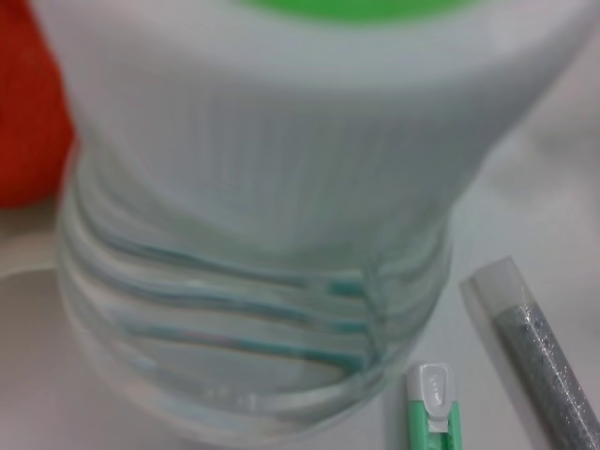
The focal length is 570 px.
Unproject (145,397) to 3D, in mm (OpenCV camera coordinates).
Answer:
(-47, 54, 182)

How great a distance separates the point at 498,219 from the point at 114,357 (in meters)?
0.147

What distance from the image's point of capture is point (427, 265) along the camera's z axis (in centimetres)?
20.9

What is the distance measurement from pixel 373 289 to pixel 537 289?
6.2 centimetres

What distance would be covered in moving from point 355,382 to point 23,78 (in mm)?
136

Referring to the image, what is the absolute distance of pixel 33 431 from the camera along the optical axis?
180 millimetres

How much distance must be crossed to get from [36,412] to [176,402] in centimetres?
4.5

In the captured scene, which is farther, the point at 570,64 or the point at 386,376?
the point at 570,64

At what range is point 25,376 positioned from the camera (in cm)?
18.6

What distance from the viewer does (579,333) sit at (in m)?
0.209

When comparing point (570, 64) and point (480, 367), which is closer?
point (480, 367)

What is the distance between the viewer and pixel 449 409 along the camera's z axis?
190 millimetres

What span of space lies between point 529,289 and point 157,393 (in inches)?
5.38

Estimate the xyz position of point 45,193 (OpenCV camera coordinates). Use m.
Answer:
(-0.076, -0.011, 0.177)

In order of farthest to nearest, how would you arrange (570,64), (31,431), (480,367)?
(570,64)
(480,367)
(31,431)

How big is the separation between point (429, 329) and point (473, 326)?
1.6cm

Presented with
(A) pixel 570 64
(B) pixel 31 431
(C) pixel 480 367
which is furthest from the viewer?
(A) pixel 570 64

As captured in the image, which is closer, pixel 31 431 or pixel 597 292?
pixel 31 431

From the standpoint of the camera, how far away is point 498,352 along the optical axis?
203 mm

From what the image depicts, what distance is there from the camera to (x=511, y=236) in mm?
218

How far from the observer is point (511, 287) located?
211mm

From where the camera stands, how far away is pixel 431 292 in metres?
0.206

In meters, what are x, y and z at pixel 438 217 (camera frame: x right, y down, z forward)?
(0.055, -0.004, 0.217)
